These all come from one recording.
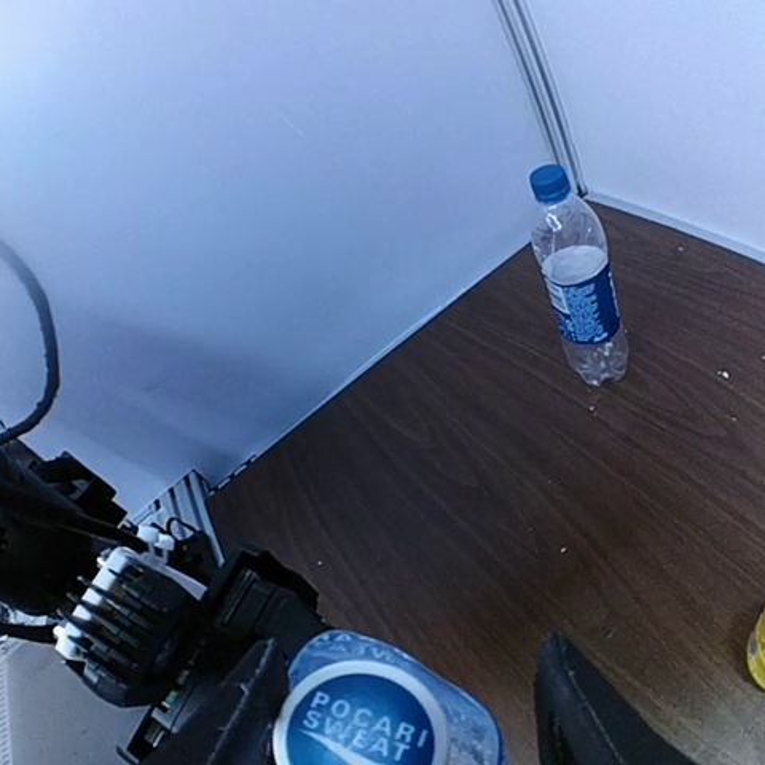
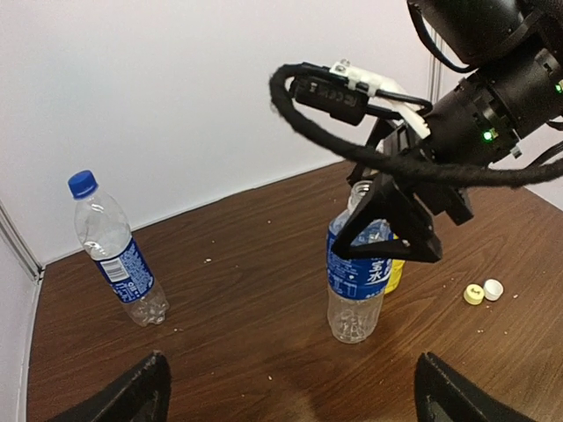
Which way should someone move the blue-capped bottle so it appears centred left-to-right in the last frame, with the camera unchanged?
Right.

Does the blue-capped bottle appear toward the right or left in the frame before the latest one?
Right.

